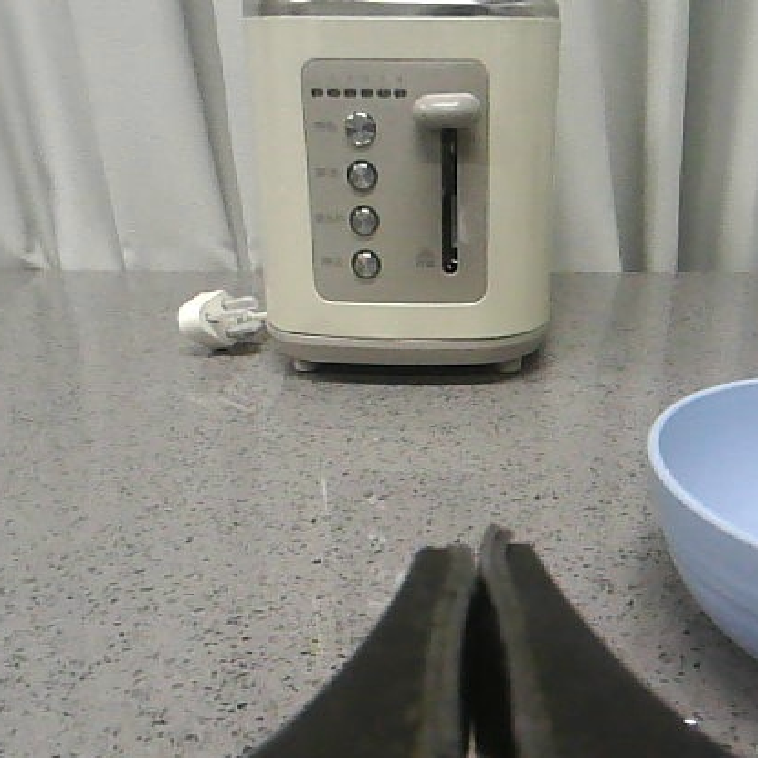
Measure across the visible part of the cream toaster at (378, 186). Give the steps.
Actual size ≈ 13.9 cm
Opposite edges: (260, 186), (550, 186)
Size in the image = 550 − 260 = 290 px
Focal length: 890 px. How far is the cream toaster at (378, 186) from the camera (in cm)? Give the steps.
Depth = focal length × actual size ÷ size in the image = 890 × 13.9 ÷ 290 = 42.7 cm
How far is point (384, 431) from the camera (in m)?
0.401
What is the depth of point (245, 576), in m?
0.292
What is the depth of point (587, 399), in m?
0.440
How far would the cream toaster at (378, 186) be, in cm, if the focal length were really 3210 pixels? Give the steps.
Depth = focal length × actual size ÷ size in the image = 3210 × 13.9 ÷ 290 = 153.9 cm
